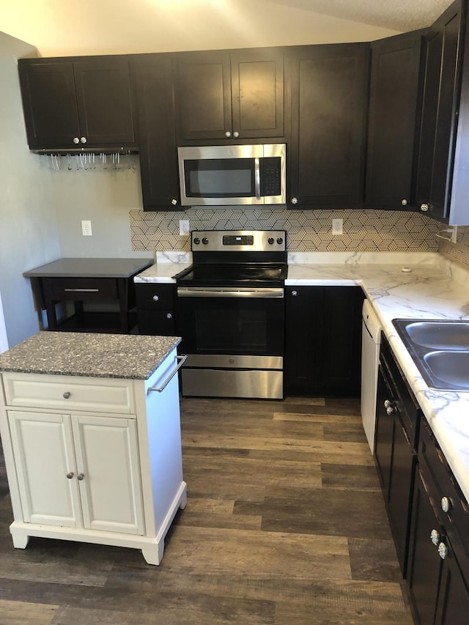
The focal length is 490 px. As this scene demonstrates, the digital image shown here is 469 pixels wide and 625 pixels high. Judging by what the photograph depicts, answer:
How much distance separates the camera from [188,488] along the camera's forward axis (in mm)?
2533

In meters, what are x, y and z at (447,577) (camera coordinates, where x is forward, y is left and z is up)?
(1.26, -0.54, -0.67)

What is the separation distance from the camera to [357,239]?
11.9 feet

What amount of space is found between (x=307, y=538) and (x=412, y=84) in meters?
2.54

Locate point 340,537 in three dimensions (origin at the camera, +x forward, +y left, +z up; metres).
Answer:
(2.15, -0.46, -0.98)

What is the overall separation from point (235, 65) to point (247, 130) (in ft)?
1.32

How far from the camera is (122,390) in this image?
6.02 ft

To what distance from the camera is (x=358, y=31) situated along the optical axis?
328 cm

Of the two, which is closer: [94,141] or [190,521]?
[190,521]

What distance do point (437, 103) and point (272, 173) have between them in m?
1.08

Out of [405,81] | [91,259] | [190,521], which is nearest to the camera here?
[190,521]

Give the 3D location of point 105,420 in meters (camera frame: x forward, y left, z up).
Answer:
(1.88, 0.49, -0.41)

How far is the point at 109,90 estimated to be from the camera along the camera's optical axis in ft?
10.9

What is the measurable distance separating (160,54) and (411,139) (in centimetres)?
168

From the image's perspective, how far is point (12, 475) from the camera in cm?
201

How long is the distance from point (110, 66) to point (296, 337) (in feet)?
7.15

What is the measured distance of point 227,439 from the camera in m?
2.97

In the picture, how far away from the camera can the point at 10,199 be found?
331cm

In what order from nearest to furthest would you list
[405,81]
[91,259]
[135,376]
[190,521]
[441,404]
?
[441,404] → [135,376] → [190,521] → [405,81] → [91,259]

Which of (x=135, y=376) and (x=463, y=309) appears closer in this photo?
(x=135, y=376)

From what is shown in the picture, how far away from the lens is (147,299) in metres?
3.39

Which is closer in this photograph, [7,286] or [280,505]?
[280,505]

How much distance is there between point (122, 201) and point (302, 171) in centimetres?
142
